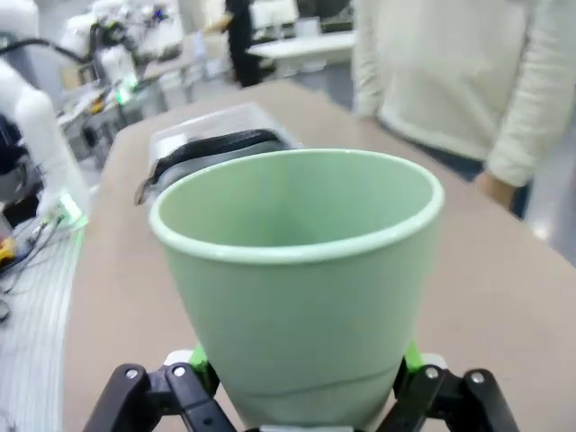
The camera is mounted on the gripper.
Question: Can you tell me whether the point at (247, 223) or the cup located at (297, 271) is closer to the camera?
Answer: the cup located at (297, 271)

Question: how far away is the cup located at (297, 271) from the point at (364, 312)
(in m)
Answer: 0.019 m

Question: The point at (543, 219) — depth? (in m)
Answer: 1.054 m

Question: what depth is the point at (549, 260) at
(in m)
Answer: 0.256 m

